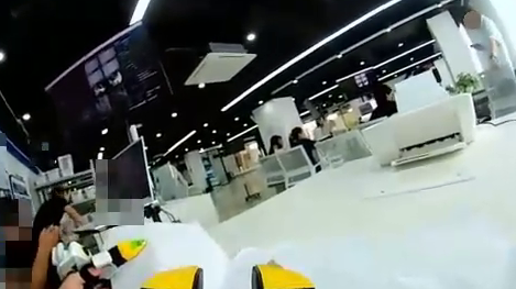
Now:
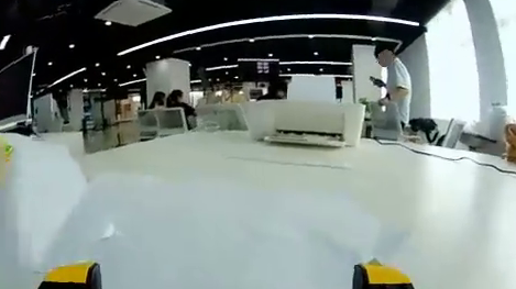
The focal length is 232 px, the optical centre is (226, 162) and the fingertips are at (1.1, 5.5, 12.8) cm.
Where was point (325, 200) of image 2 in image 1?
[460, 230]
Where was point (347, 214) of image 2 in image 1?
[481, 243]
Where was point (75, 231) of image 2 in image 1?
out of view
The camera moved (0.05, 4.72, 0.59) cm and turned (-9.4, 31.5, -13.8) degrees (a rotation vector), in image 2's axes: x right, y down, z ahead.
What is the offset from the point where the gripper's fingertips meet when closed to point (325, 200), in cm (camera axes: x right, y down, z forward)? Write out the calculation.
Match in image 1: (460, 230)
Lens distortion: too large to triangulate
Depth by eye ≈ 29.3 cm
Right of the camera ≈ 13.4 cm
Down from the camera ≈ 5.2 cm
Offset = (right, down, depth) - fingertips = (13.4, 5.2, 29.3) - (1.1, 5.5, 12.8) = (12.3, -0.3, 16.5) cm
Would closing now pinch that exact spot? no
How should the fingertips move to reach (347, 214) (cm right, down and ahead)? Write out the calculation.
Match in image 1: (481, 243)
Lens distortion: too large to triangulate
Depth by eye ≈ 24.7 cm
Right of the camera ≈ 14.5 cm
Down from the camera ≈ 6.3 cm
Offset = (right, down, depth) - fingertips = (14.5, 6.3, 24.7) - (1.1, 5.5, 12.8) = (13.4, 0.8, 11.9) cm
Would closing now pinch that exact spot? no
